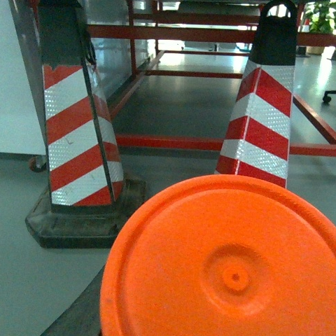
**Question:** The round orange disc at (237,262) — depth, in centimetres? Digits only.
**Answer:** 7.2

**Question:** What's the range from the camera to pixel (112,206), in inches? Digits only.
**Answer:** 34.7

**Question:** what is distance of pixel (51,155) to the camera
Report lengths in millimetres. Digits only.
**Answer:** 809

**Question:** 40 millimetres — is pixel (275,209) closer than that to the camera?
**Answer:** no

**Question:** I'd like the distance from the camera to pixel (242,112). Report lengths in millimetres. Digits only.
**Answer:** 799

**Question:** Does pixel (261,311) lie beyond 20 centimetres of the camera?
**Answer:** no

